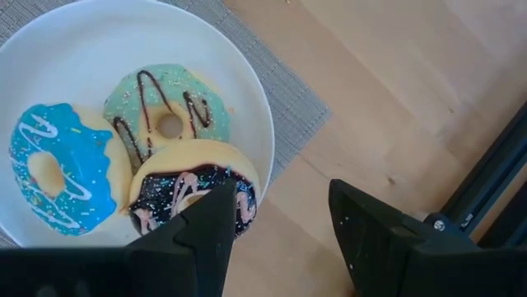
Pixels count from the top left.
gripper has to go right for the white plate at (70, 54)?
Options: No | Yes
No
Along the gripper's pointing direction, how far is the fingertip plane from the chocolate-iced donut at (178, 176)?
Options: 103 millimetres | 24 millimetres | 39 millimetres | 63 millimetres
39 millimetres
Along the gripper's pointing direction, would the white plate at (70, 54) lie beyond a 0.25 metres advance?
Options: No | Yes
No
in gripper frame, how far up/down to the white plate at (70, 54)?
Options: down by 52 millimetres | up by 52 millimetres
up by 52 millimetres
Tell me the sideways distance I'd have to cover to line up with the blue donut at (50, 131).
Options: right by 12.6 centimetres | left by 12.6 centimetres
left by 12.6 centimetres
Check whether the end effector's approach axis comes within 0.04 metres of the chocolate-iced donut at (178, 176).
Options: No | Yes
No
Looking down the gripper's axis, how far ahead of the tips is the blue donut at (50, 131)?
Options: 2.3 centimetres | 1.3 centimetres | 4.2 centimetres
4.2 centimetres
